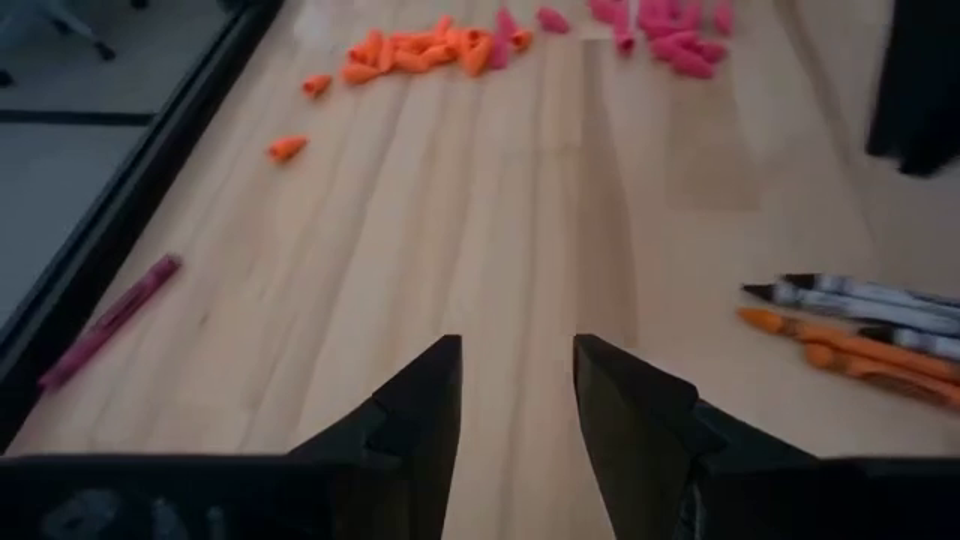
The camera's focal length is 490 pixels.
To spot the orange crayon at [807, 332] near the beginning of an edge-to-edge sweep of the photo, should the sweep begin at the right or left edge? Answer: Right
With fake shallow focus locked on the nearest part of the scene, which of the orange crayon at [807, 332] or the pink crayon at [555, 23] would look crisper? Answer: The orange crayon
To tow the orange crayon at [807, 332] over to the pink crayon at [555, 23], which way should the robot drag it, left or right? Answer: Left
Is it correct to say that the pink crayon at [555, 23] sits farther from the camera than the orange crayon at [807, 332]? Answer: Yes
